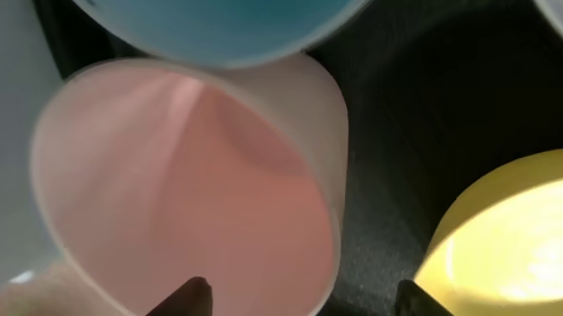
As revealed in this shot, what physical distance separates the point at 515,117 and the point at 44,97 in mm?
198

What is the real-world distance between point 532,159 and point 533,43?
0.040 metres

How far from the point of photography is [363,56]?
146mm

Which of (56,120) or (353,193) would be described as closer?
(56,120)

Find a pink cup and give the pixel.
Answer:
(189, 181)

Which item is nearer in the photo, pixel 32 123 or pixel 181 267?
pixel 181 267

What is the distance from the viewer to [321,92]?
12.4 centimetres

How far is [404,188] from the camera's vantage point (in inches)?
6.33

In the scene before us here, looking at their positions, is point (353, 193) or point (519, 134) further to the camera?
point (353, 193)

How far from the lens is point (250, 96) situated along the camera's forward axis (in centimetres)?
7.8

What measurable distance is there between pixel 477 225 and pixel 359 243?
0.051 meters

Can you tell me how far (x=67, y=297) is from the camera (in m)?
0.267

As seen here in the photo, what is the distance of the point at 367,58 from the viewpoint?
0.145 m

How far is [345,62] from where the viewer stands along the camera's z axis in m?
0.148

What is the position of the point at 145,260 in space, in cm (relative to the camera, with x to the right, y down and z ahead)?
(-4.0, 3.0, 11.6)

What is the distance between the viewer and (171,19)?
8.3 cm

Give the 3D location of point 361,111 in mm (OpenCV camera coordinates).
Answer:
(32, -18, 154)

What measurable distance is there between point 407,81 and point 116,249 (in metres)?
0.114
